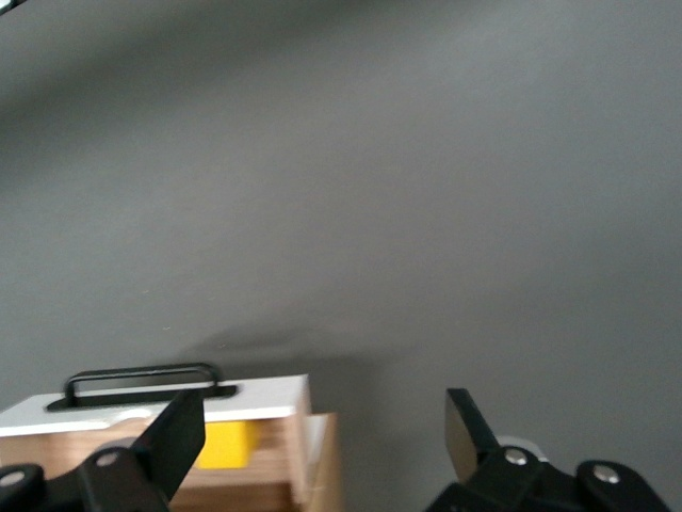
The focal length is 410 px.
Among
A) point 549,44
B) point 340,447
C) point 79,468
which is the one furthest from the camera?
point 340,447

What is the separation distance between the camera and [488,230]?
54.3 centimetres

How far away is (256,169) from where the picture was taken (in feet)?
1.78

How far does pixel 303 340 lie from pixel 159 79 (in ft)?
1.29

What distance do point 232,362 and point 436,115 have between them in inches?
16.92

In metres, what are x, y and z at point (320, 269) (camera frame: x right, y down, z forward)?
(-0.032, 0.016, 0.556)

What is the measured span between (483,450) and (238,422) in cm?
35.1

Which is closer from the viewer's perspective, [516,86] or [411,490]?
[516,86]

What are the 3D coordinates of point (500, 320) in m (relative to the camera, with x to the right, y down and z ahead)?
(0.211, 0.085, 0.555)

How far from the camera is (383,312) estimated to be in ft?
1.84

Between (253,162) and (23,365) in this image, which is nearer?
(253,162)

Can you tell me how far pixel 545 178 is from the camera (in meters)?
0.53

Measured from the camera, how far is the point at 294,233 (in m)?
0.55

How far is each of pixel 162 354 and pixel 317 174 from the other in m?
0.33

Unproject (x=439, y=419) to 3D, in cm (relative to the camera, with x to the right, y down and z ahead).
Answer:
(13.4, 22.6, 57.4)

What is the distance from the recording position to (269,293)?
56.3 cm

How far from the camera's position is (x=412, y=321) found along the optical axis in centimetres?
56.0

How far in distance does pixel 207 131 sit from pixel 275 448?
1.311 feet

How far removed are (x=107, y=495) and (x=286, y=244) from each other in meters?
0.47

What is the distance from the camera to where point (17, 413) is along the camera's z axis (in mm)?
431

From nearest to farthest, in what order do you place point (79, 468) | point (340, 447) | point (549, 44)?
point (79, 468)
point (549, 44)
point (340, 447)

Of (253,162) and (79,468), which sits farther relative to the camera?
(253,162)

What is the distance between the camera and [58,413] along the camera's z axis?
41.4 cm
